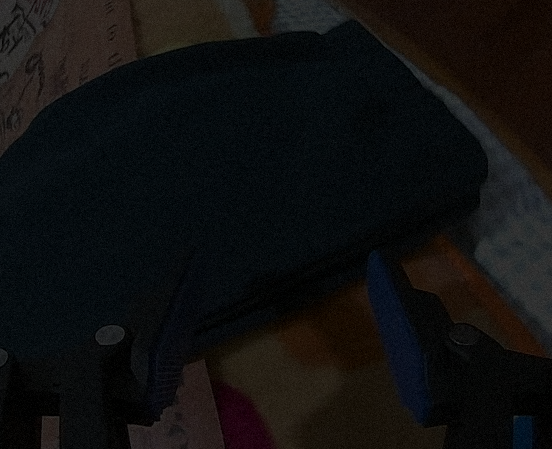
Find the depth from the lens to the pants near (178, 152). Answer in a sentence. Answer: The camera is separated from the pants near (178, 152) by 18.8 centimetres.
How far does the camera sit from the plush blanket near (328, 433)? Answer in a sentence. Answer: The camera's distance to the plush blanket near (328, 433) comes out to 13.5 centimetres.
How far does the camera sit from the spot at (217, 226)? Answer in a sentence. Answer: The z-distance from the camera to the spot at (217, 226) is 17.3 centimetres.
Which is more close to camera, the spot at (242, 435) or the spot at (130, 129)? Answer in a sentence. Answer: Comparing the spot at (242, 435) and the spot at (130, 129), the smaller distance from the camera belongs to the spot at (242, 435).
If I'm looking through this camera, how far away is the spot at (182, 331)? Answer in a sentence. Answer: The spot at (182, 331) is at a depth of 9.4 centimetres.
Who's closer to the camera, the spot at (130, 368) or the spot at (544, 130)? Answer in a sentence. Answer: In this photo, of the spot at (130, 368) and the spot at (544, 130), the one closer to the camera is the spot at (130, 368).
